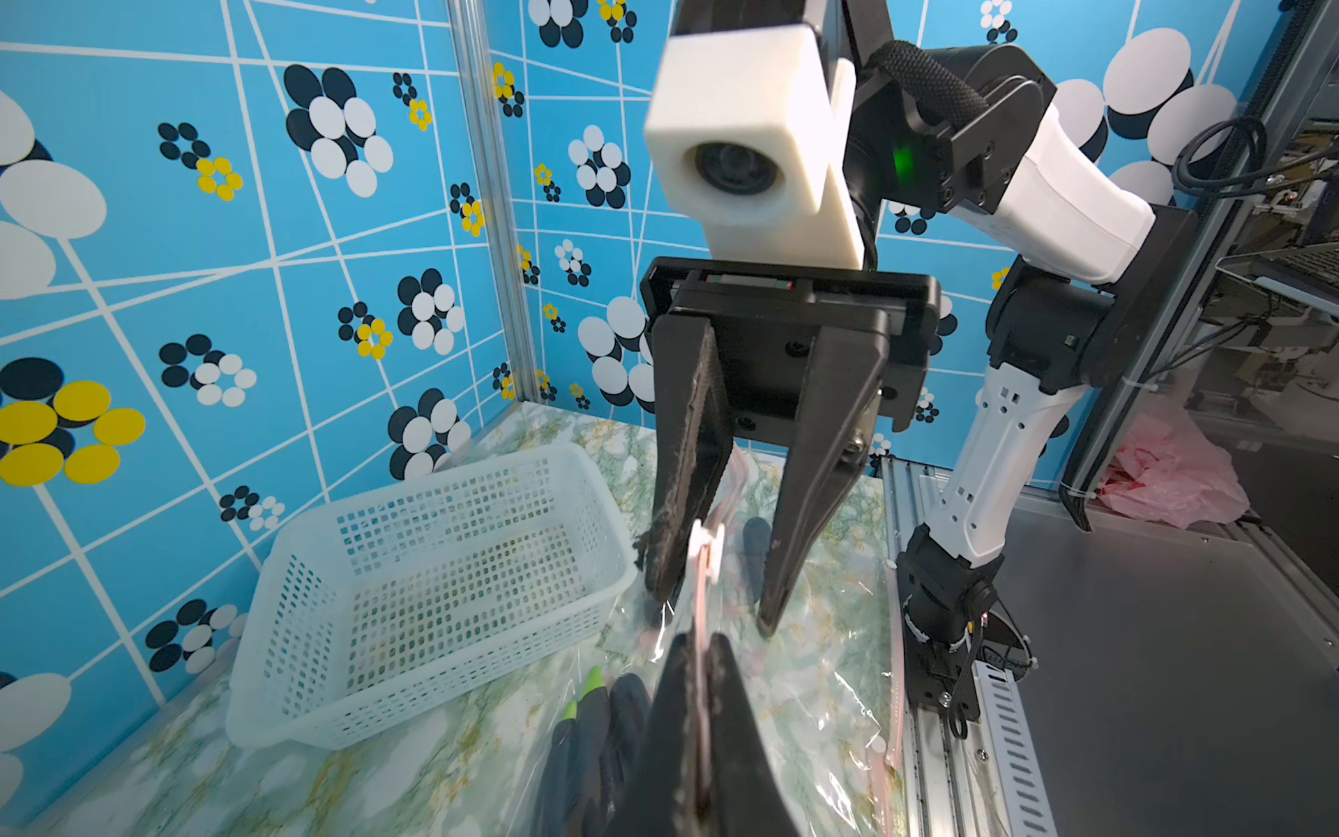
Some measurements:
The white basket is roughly 10.2 inches across.
